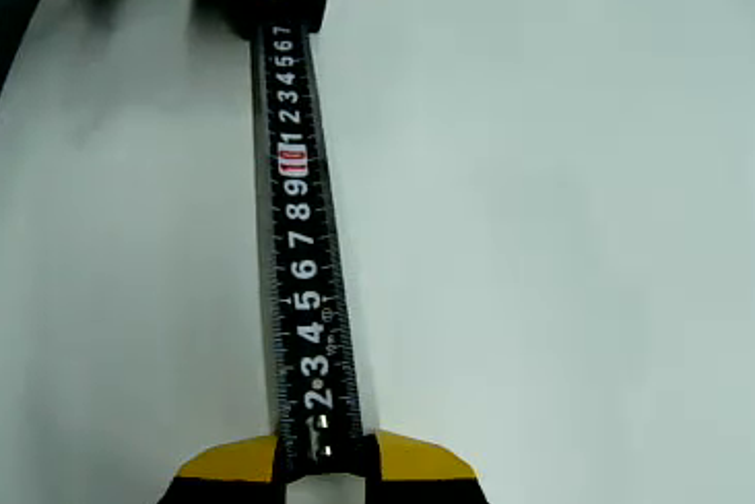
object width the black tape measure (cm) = 2
